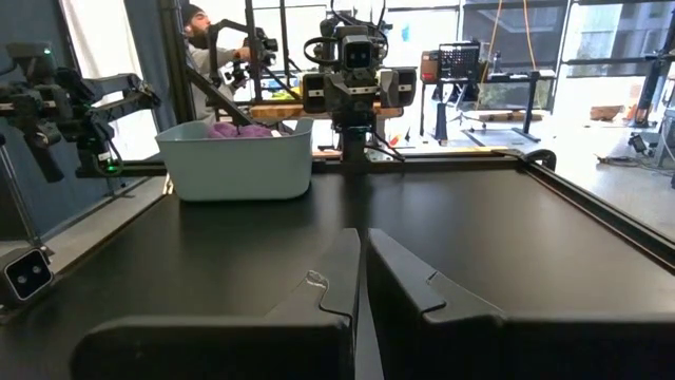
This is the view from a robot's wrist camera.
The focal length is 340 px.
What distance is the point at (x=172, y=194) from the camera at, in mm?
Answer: ~666 millimeters
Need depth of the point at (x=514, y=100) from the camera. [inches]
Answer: ~158.3 inches
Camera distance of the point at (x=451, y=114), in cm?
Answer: ~392.4 centimeters
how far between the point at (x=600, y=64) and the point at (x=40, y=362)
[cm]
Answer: ~519.2 centimeters
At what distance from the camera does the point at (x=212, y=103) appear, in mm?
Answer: ~739 millimeters
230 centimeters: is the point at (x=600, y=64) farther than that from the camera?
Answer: yes
